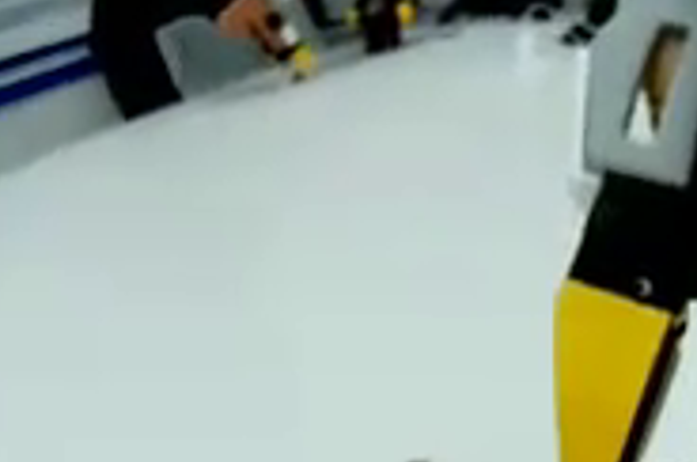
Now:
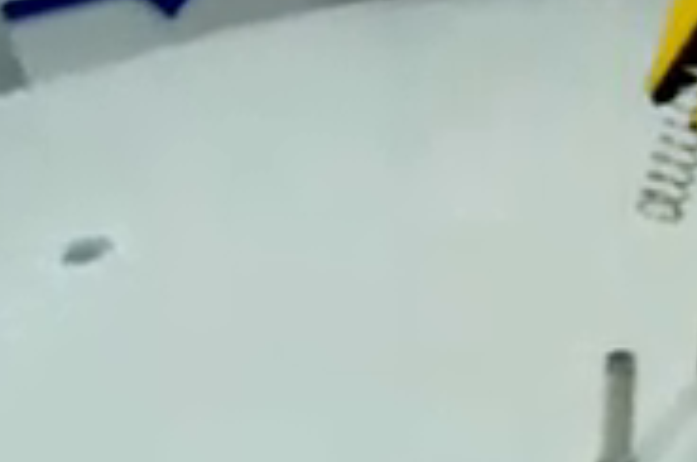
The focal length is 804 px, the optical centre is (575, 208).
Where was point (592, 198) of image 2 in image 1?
[310, 357]
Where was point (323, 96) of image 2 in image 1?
[44, 267]
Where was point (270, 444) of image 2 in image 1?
out of view
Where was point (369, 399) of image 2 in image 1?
out of view
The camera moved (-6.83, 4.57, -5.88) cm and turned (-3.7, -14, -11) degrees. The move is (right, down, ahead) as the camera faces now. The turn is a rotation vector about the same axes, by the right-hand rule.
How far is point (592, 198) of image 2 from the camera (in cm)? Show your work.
In image 1: (310, 357)
Lens distortion: too large to triangulate
Depth by eye ≈ 56.2 cm
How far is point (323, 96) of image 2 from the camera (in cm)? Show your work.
In image 1: (44, 267)
Lens distortion: too large to triangulate
Depth by eye ≈ 79.1 cm
